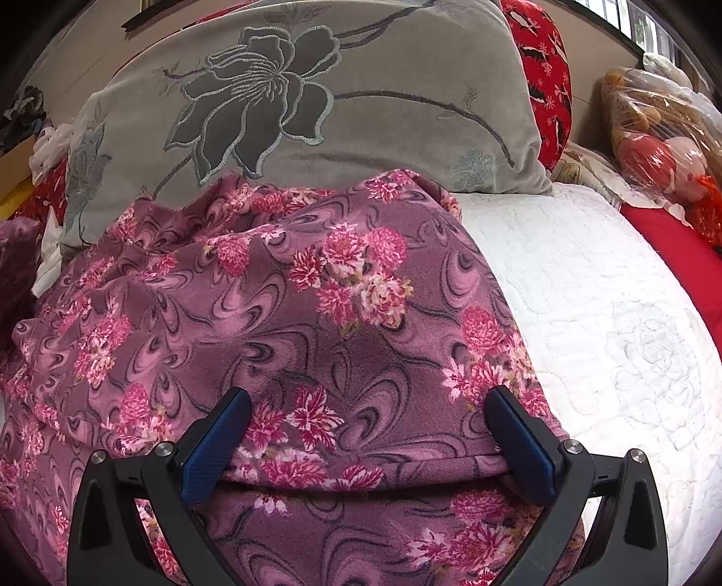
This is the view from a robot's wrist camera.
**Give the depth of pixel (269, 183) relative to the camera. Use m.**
About 0.216 m.

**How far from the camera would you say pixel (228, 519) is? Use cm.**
It's 7.5 cm away.

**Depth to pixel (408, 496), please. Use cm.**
It's 8.6 cm away.

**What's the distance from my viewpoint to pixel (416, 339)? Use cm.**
Somewhere near 11.7 cm.

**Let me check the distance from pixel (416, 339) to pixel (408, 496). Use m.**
About 0.065 m, straight-line.

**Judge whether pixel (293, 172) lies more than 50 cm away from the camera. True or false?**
False

